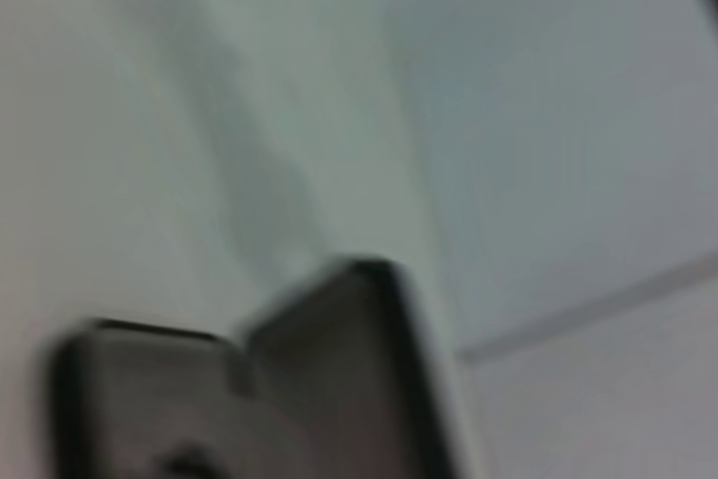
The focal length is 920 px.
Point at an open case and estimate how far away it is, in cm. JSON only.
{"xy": [277, 411], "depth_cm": 24.8}
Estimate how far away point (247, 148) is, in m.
0.335
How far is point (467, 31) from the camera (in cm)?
58.0
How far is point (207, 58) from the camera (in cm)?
33.4
